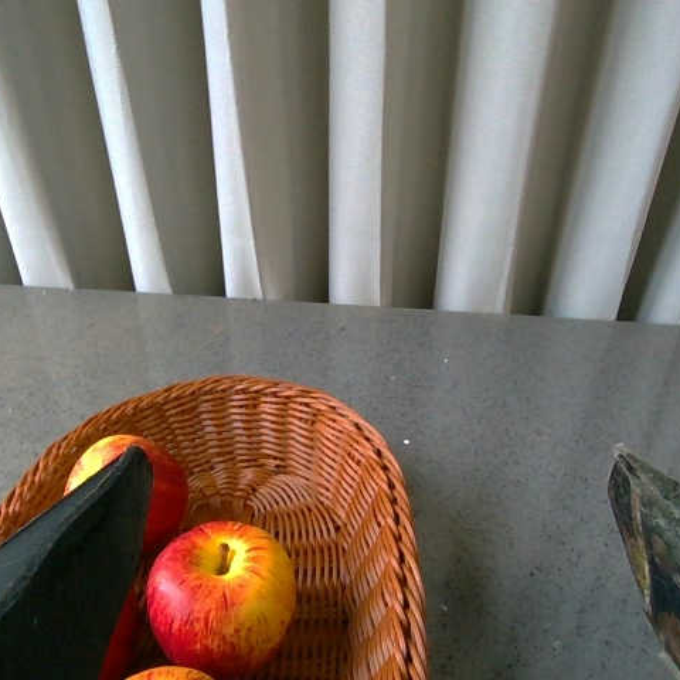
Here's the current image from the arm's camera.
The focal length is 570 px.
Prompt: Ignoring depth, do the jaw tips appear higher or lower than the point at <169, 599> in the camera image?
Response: higher

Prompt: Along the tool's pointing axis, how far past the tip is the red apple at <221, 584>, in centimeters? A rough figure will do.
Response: 9

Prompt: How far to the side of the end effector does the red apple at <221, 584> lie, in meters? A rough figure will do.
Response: 0.06 left

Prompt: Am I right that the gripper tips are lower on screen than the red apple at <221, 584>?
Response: no

